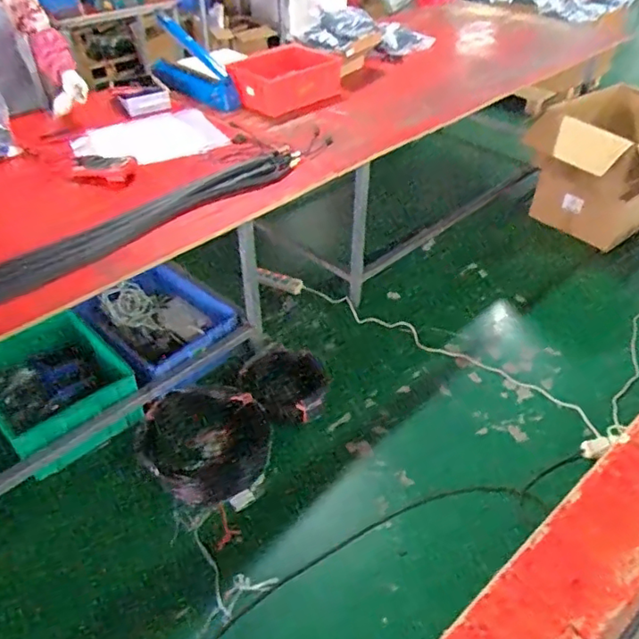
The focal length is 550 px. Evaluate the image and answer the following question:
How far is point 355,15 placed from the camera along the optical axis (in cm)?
255.4

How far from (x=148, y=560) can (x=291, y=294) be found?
127.5cm

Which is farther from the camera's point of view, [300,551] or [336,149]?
[336,149]

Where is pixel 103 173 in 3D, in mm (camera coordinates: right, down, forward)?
(-656, -442, 1691)

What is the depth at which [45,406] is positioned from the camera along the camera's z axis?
1.867m

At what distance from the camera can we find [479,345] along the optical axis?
2.393 meters

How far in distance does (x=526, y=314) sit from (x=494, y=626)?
1.996m

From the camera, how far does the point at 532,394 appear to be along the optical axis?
2.023 meters

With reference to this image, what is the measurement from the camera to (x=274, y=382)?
6.617 feet

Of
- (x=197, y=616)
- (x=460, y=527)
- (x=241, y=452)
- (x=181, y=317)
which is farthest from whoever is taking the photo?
(x=181, y=317)

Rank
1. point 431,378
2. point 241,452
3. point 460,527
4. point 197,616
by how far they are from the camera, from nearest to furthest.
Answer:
point 197,616
point 460,527
point 241,452
point 431,378

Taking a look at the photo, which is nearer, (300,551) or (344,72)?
(300,551)

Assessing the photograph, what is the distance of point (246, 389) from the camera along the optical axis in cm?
197.8

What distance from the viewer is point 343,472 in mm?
1794

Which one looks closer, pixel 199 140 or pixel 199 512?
pixel 199 512

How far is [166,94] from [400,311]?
1282 mm

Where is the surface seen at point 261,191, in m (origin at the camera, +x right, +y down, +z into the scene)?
(-0.173, -0.379, 1.644)

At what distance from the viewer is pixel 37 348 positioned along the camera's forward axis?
1.839 metres

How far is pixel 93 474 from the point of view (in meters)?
1.719

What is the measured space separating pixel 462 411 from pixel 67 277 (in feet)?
4.435

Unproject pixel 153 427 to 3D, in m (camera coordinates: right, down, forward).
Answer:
(-0.550, 0.356, 1.840)

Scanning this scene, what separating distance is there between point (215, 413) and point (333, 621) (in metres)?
0.757

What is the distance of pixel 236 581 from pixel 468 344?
136.7 centimetres
